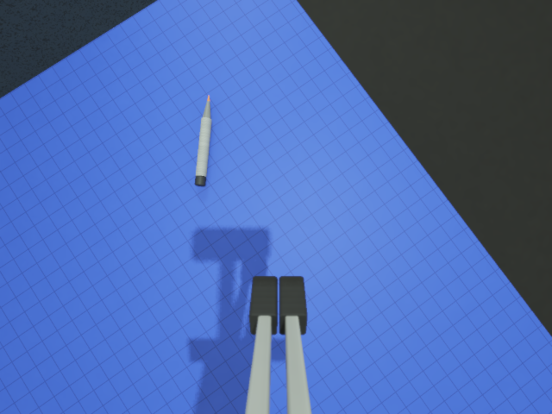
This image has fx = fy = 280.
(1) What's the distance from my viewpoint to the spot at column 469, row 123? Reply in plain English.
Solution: Roughly 1.191 m from the viewpoint.
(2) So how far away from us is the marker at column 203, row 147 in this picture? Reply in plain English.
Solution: The camera is 0.288 m from the marker at column 203, row 147.
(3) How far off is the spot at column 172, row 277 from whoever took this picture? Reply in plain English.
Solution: The depth is 0.287 m.
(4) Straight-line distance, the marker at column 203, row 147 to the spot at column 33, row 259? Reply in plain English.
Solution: 0.209 m
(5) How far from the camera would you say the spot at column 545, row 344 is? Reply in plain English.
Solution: Maybe 0.283 m.
